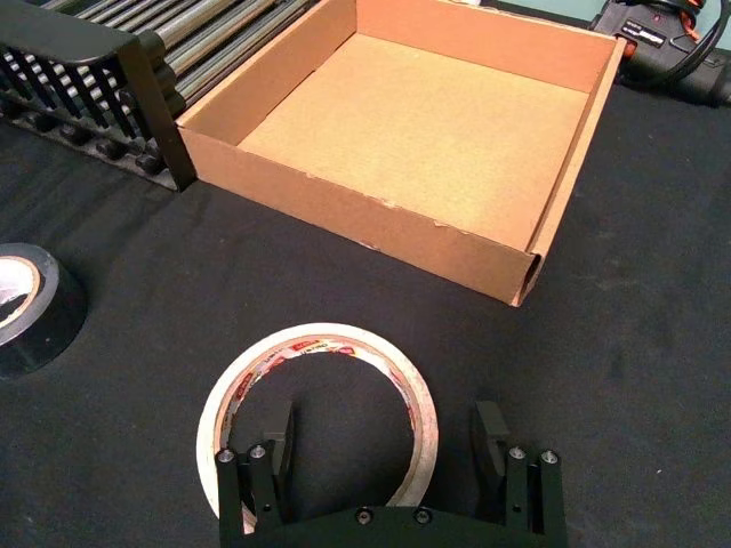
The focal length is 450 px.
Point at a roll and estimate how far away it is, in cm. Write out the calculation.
Position in the image: (41, 297)
Opposite edges: (43, 250), (43, 364)
Span in pixels = 364 - 250 = 114 px
Real span: about 5.3 cm
Depth = focal length * real span / span in pixels = 450 * 5.3 / 114 = 20.9 cm
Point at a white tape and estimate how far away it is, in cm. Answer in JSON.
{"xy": [270, 353], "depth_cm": 19.6}
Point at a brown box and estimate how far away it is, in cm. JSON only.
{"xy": [419, 128], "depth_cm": 29.2}
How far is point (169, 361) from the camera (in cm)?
20.2
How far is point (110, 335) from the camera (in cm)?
21.0
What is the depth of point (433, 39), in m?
0.339
